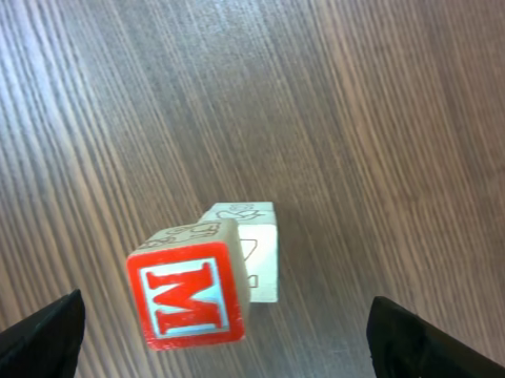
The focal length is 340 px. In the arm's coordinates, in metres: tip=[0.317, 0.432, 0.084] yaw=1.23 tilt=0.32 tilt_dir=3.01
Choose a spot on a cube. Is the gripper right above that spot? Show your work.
Cube: at (188, 277)
Where the gripper would land: (225, 313)
Error right in the image: about -0.009 m
Error up in the image: about 0.011 m
Image right, in the arm's axes = (cos(yaw), sin(yaw)) = (cos(1.23), sin(1.23)) = (0.334, 0.942)
Image up, in the arm's axes = (-sin(yaw), cos(yaw)) = (-0.942, 0.334)
Move = error right * image right + error up * image up = -0.009 * (0.334, 0.942) + 0.011 * (-0.942, 0.334) = (-0.013, -0.005) m
New position = tip + move = (0.317, 0.432) + (-0.013, -0.005) = (0.304, 0.427) m
Distance to move = sqrt((-0.013)^2 + (-0.005)^2) = 0.014 m
Lined up (within 0.02 m)? 0.014 < 0.02, so yes
